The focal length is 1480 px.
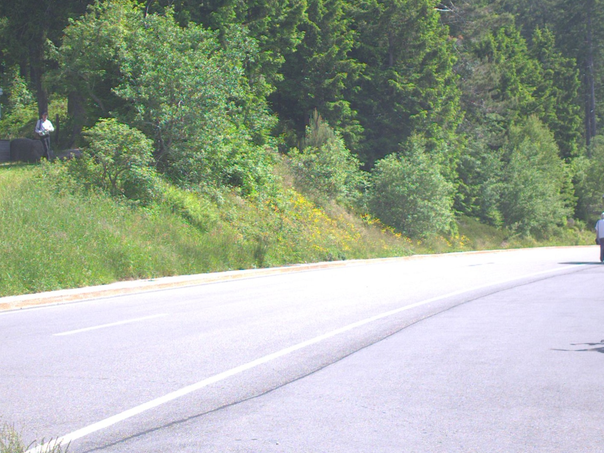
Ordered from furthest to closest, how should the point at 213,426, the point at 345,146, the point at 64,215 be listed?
the point at 345,146 > the point at 64,215 > the point at 213,426

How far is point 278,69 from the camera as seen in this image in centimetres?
6844

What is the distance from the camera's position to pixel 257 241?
4725 centimetres

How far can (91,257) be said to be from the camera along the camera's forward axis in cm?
3495

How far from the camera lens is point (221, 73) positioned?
49424 mm

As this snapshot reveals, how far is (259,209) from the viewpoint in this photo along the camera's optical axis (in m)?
51.9

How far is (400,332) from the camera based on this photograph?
17.8 m

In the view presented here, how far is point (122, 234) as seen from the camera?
38230mm

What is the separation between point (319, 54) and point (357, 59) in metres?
2.00

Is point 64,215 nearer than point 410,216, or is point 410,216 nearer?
point 64,215

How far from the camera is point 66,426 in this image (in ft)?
33.3

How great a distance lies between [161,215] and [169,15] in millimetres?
9712

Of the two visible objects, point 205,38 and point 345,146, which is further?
point 345,146

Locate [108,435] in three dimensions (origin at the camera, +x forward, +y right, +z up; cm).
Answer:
(980, -128, -138)

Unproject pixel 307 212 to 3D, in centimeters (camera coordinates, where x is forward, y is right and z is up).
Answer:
(5730, 22, 56)

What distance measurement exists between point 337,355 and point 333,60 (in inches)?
2343

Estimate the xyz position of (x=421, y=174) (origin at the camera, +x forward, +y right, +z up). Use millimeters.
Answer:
(68843, 5557, 2391)

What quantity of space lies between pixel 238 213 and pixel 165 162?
3.05 m

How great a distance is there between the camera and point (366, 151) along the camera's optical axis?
245 feet

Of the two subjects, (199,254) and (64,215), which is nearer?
(64,215)

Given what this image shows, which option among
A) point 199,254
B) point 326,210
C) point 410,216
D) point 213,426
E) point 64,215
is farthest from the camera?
point 410,216

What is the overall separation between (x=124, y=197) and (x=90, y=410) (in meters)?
31.8

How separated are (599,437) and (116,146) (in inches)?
1331
